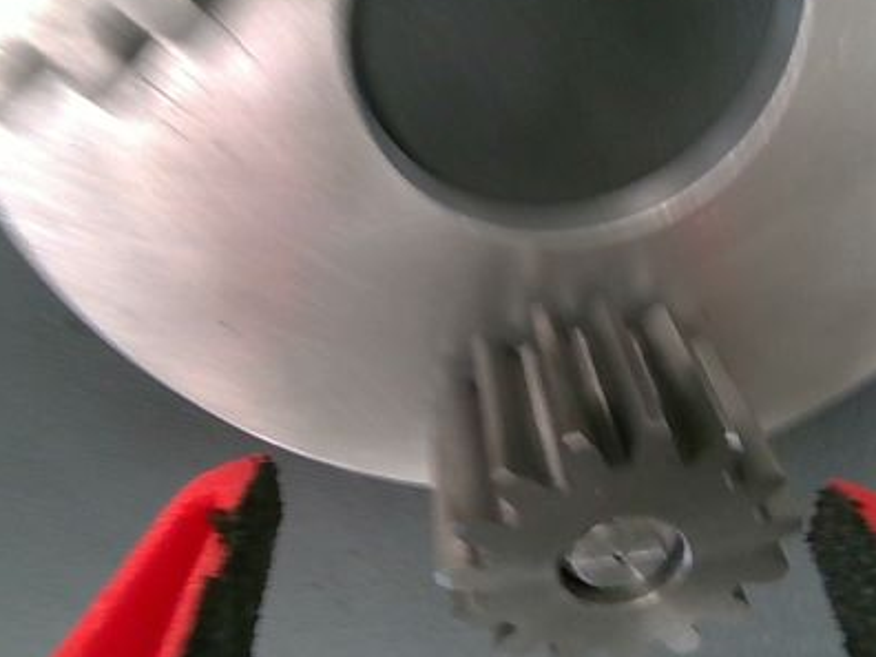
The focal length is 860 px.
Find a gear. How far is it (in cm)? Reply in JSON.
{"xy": [613, 496], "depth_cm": 9.1}
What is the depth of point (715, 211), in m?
0.106
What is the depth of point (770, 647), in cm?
16.6
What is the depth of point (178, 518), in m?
0.086
